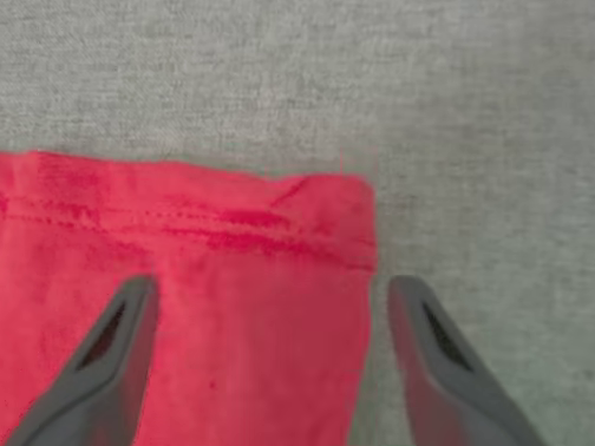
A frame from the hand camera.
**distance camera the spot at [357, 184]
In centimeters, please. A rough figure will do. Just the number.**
14

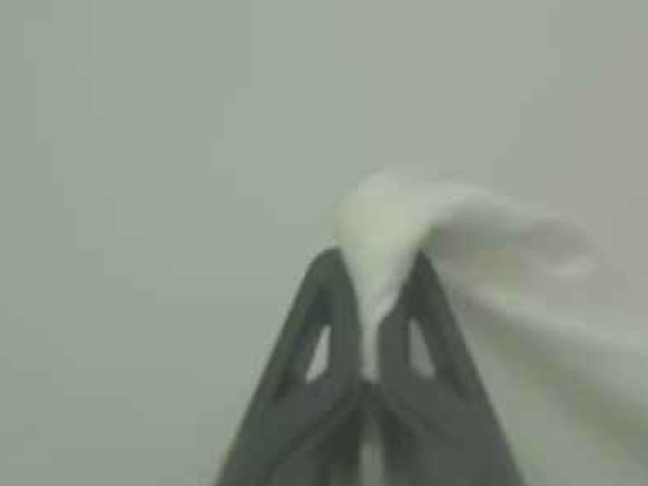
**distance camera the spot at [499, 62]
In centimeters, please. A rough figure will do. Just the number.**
21

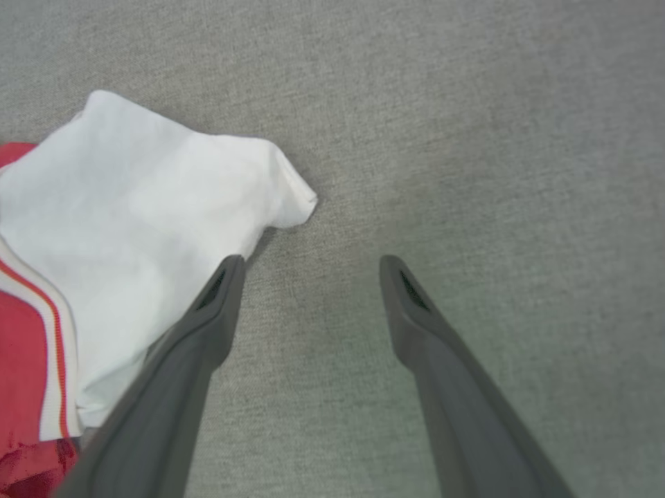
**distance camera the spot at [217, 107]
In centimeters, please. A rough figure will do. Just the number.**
14

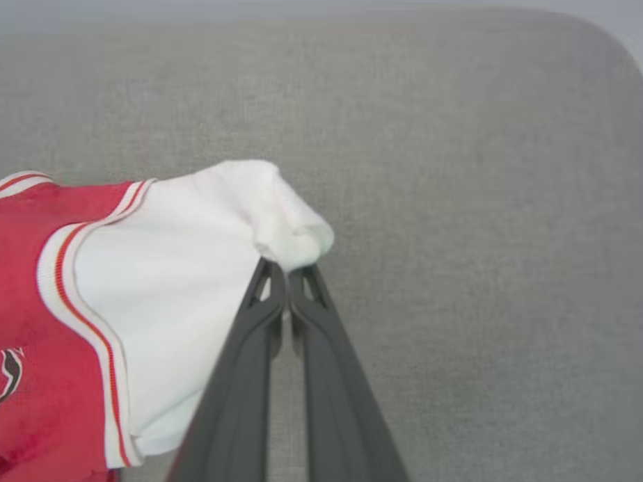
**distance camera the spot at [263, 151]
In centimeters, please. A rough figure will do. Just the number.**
24

